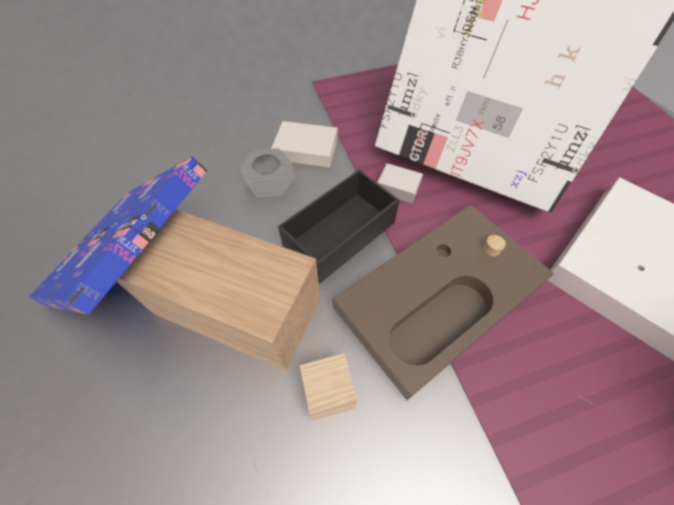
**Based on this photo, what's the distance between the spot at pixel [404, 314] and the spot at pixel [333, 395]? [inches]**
2.8

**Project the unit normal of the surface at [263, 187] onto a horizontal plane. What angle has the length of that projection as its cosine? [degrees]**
0

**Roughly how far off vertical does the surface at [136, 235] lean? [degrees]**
38

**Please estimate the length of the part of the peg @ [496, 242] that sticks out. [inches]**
0.3

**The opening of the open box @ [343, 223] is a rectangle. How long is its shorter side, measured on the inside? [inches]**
1.6

